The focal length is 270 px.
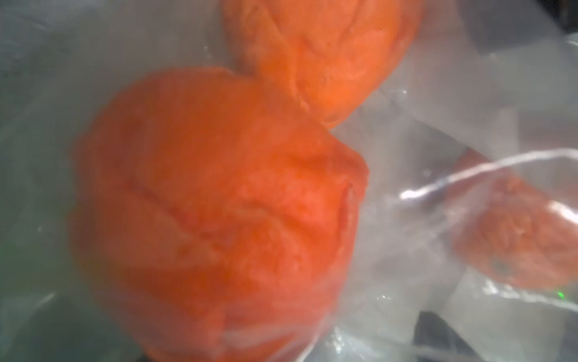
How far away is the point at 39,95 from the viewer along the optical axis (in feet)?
0.317

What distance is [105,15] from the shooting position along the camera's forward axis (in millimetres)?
105

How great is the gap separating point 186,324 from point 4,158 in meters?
0.078

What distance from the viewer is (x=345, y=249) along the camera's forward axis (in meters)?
0.082

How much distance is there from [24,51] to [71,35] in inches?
0.58

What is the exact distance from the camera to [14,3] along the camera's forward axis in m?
0.097

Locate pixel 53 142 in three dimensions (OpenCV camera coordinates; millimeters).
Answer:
(-79, -12, 97)

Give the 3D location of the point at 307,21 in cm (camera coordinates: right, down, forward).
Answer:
(0.6, -4.2, 7.4)

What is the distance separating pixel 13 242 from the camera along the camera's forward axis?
0.091 metres

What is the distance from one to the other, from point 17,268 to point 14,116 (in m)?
0.045

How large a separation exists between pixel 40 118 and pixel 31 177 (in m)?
0.019

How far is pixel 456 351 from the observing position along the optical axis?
7.0 centimetres

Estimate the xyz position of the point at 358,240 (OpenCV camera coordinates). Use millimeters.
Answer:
(36, 28, 136)

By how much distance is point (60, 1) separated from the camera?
0.101 m

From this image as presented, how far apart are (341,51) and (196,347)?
86 mm

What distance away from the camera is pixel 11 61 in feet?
0.312

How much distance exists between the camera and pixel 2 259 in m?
0.089

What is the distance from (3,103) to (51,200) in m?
0.033
